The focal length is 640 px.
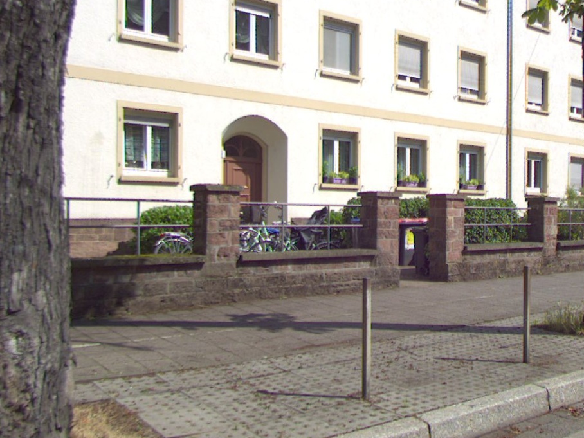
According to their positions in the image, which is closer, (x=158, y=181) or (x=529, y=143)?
(x=158, y=181)

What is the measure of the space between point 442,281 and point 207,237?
180 inches

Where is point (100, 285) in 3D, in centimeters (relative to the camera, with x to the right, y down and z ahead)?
(-228, 77, 817)

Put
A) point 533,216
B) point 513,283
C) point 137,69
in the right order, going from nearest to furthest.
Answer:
point 513,283 < point 533,216 < point 137,69

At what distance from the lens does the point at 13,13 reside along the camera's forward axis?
11.5 feet

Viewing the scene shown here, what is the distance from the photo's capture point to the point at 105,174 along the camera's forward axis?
14.3 metres

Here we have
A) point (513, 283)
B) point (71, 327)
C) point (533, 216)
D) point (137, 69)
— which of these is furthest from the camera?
point (137, 69)

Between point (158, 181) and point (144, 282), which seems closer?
point (144, 282)

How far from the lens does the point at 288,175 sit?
16.7 m

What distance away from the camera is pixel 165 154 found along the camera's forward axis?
604 inches

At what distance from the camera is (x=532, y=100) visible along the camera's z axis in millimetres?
22692

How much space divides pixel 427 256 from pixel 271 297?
13.9 feet

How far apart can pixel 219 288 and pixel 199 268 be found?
0.38 meters

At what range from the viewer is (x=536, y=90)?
74.2 ft

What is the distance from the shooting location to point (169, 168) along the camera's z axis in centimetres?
1528

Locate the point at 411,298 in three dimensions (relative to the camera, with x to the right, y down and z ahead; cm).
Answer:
(180, 116, 950)

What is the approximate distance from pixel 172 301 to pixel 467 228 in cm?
651

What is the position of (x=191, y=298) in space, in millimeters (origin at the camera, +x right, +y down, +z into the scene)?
(-1307, 1026, 8803)

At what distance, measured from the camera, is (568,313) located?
727 centimetres

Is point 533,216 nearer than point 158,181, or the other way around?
point 533,216

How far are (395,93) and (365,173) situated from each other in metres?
2.59

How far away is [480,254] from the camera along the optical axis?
1205 centimetres

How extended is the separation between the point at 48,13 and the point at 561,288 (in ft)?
30.9
